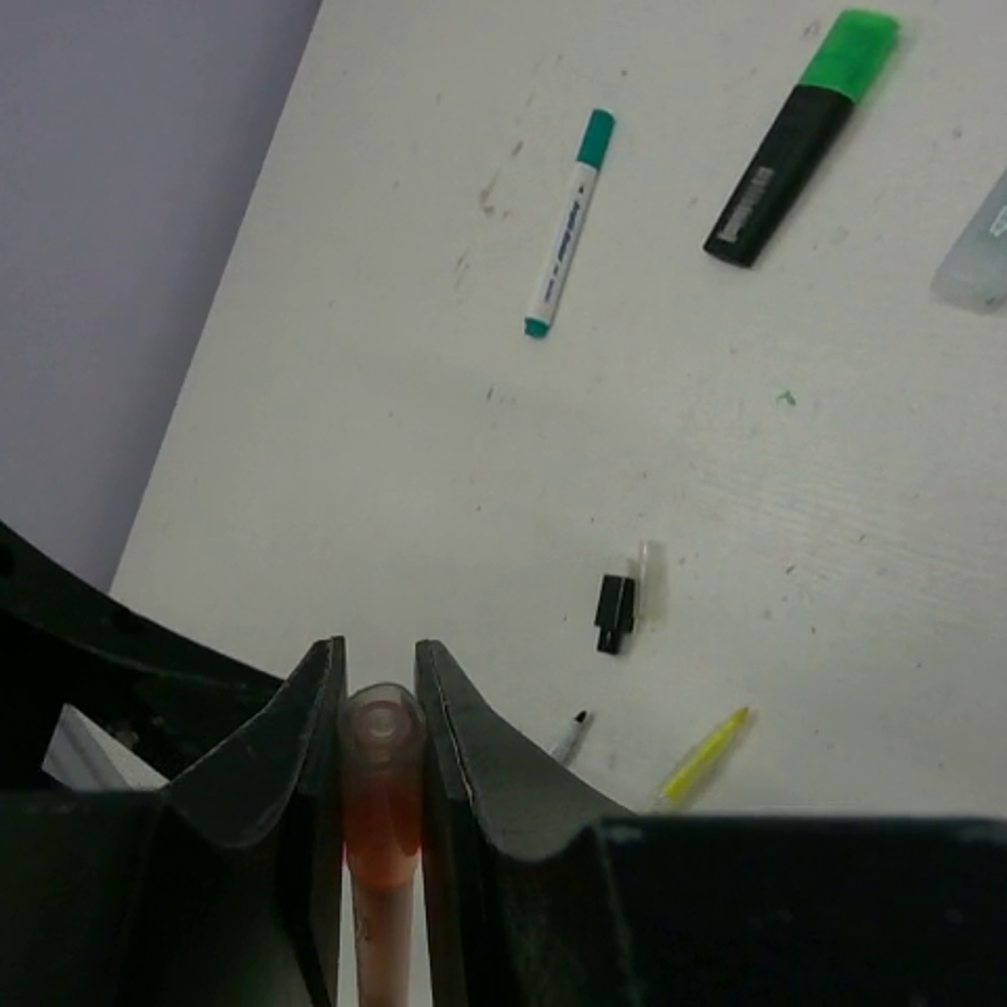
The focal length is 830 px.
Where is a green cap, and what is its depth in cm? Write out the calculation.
Pixel: (846, 63)
Endpoints: (825, 38), (878, 71)
Span in pixels = √((878 - 825)² + (71 - 38)²) = 62 px
Real span ≈ 2.5 cm
Distance from the camera = focal length × real span / span in pixels = 830 × 2.5 / 62 = 33.5 cm
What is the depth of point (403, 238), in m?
0.535
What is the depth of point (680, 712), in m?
0.327
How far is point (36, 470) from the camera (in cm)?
70.0
